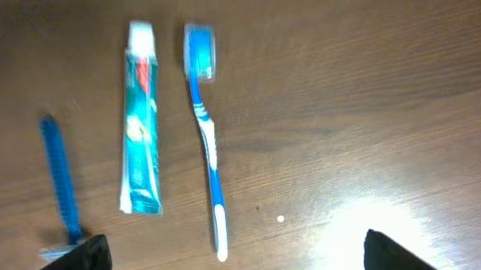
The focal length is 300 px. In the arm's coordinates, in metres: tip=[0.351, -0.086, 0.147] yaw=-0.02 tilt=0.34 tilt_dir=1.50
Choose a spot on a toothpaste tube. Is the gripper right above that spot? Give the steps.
Toothpaste tube: at (140, 175)
Where the gripper would land: (223, 168)
Error right in the picture ~ -0.065 m
Error up in the picture ~ -0.003 m
Picture right, in the arm's axes = (cos(yaw), sin(yaw)) = (cos(-0.02), sin(-0.02)) = (1.000, -0.020)
Picture up, in the arm's axes = (-sin(yaw), cos(yaw)) = (0.020, 1.000)
Move = error right * picture right + error up * picture up = -0.065 * (1.000, -0.020) + (-0.003) * (0.020, 1.000) = (-0.065, -0.002) m
New position = tip + move = (0.351, -0.086) + (-0.065, -0.002) = (0.286, -0.088) m
Length of the move = sqrt((-0.065)**2 + (-0.002)**2) = 0.065 m
Lined up (within 0.02 m)? 0.065 >= 0.02, so no
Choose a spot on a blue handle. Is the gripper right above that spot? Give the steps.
Blue handle: at (48, 126)
Where the gripper would land: (223, 168)
Error right in the picture ~ -0.143 m
Error up in the picture ~ 0.035 m
Picture right, in the arm's axes = (cos(yaw), sin(yaw)) = (cos(-0.02), sin(-0.02)) = (1.000, -0.020)
Picture up, in the arm's axes = (-sin(yaw), cos(yaw)) = (0.020, 1.000)
Move = error right * picture right + error up * picture up = -0.143 * (1.000, -0.020) + 0.035 * (0.020, 1.000) = (-0.142, 0.038) m
New position = tip + move = (0.351, -0.086) + (-0.142, 0.038) = (0.209, -0.048) m
Length of the move = sqrt((-0.142)**2 + 0.038**2) = 0.147 m
Lined up (within 0.02 m)? 0.147 >= 0.02, so no
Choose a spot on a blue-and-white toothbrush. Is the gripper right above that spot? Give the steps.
Blue-and-white toothbrush: at (198, 56)
Where the gripper would land: (223, 168)
Error right in the picture ~ -0.019 m
Error up in the picture ~ 0.089 m
Picture right, in the arm's axes = (cos(yaw), sin(yaw)) = (cos(-0.02), sin(-0.02)) = (1.000, -0.020)
Picture up, in the arm's axes = (-sin(yaw), cos(yaw)) = (0.020, 1.000)
Move = error right * picture right + error up * picture up = -0.019 * (1.000, -0.020) + 0.089 * (0.020, 1.000) = (-0.017, 0.089) m
New position = tip + move = (0.351, -0.086) + (-0.017, 0.089) = (0.334, 0.003) m
Length of the move = sqrt((-0.017)**2 + 0.089**2) = 0.091 m
Lined up (within 0.02 m)? 0.091 >= 0.02, so no
